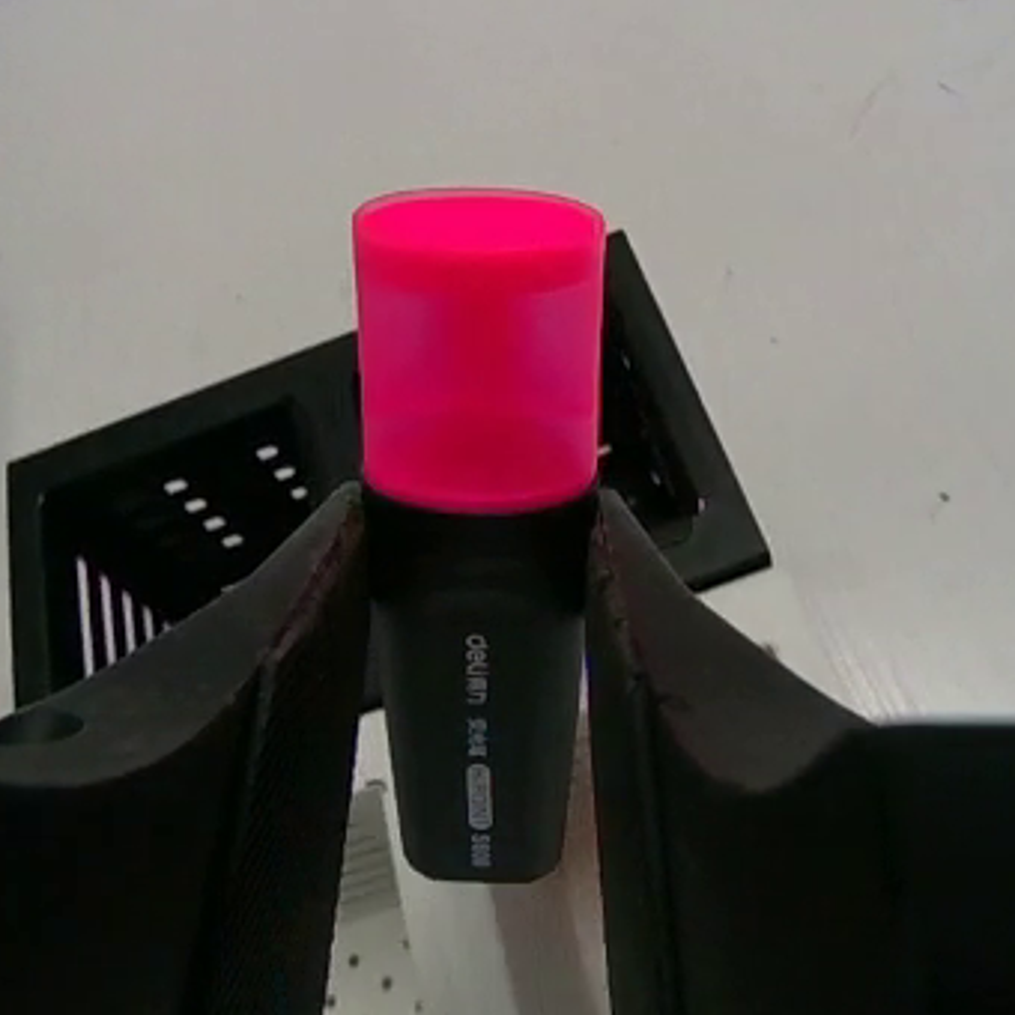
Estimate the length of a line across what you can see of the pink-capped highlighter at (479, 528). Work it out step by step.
True span ≈ 8.8 cm
Opposite edges: (479, 192), (479, 879)
Span in pixels = 879 - 192 = 687 px
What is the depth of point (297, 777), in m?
0.089
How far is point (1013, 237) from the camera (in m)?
0.452
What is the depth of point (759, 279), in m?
0.469
